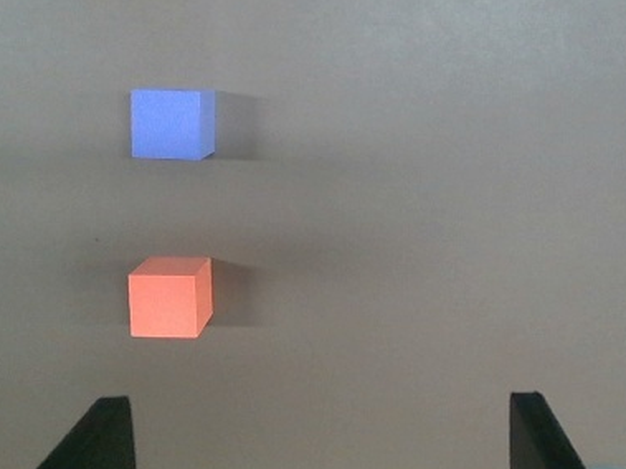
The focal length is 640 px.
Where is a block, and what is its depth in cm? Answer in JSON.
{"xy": [170, 289], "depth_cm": 58.1}
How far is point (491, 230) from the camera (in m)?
0.629
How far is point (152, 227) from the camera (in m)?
0.636
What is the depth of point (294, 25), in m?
0.599
